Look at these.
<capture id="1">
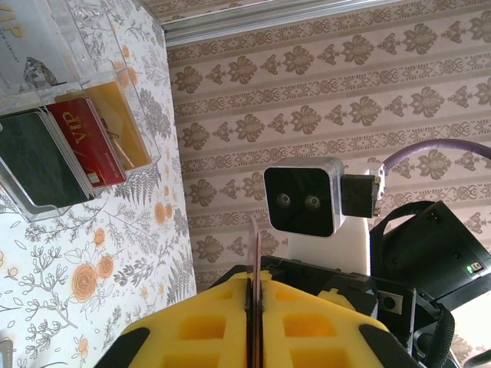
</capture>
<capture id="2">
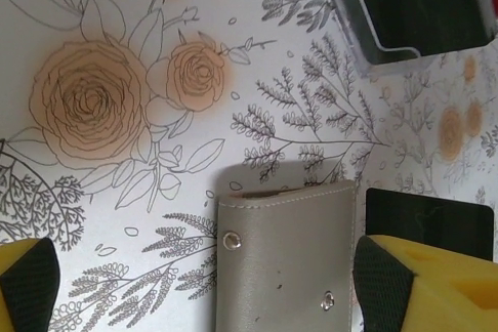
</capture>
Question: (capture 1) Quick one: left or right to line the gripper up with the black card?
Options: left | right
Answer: left

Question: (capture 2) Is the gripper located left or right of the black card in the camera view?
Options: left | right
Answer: left

